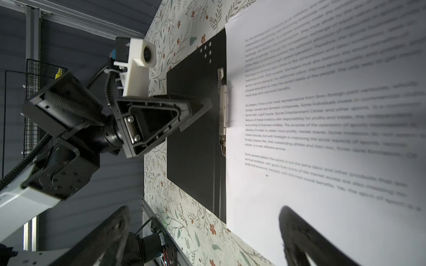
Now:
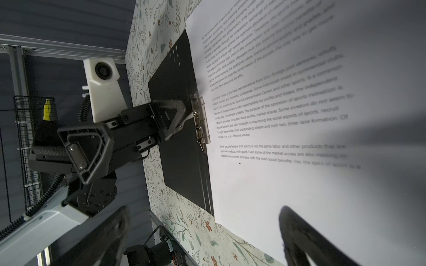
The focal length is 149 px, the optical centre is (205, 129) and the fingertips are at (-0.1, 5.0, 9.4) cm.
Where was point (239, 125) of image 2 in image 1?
[274, 138]
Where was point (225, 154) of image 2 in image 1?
[250, 162]
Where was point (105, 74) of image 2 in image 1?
[147, 57]
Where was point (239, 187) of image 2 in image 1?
[261, 199]
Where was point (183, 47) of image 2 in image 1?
[218, 45]
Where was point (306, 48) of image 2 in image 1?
[377, 77]
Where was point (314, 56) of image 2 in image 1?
[387, 87]
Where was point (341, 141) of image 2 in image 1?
[402, 179]
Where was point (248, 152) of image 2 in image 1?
[279, 166]
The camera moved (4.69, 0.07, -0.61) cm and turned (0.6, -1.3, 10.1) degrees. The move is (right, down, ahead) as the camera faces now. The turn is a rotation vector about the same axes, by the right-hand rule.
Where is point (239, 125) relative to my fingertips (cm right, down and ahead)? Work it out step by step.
Same point in image 1: (274, 138)
Lens distortion: small
Without the rotation = (274, 138) rotated by (-0.6, 1.3, -10.1) degrees = (279, 127)
Shift in x = 279 - 239 = 40 px
Pixels from centre = 279 - 205 = 74 px
Depth = (focal length * move right - pixels from centre * move ahead) / shift = (149 * 4.69 - 74 * (-0.61)) / 40 = (698.81 - (-45.14)) / 40 = 743.95 / 40 = 18.6 cm
Right of the camera = (x - centre x) * depth / focal length = (239 - 205) * 18.6 / 149 = 4.2 cm
Down from the camera = (y - centre y) * depth / focal length = (125 - 129) * 18.6 / 149 = -0.5 cm
From the fingertips = (right, down, depth) - fingertips = (4.2, -0.5, 18.6) - (-0.1, 5.0, 9.4) = (4.3, -5.5, 9.2) cm
Would the fingertips close on that exact spot? no
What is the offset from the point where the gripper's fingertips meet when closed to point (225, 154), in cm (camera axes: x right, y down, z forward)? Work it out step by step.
Same point in image 1: (250, 162)
Lens distortion: small
Without the rotation = (250, 162) rotated by (-0.6, 1.3, -10.1) degrees = (259, 155)
Shift in x = 259 - 225 = 34 px
Pixels from centre = 259 - 205 = 54 px
Depth = (focal length * move right - pixels from centre * move ahead) / shift = (149 * 4.69 - 54 * (-0.61)) / 34 = (698.81 - (-32.94)) / 34 = 731.75 / 34 = 21.5 cm
Right of the camera: about 2.8 cm
Down from the camera: about 3.3 cm
From the fingertips = (right, down, depth) - fingertips = (2.8, 3.3, 21.5) - (-0.1, 5.0, 9.4) = (2.9, -1.7, 12.1) cm
Would the fingertips close on that exact spot? no
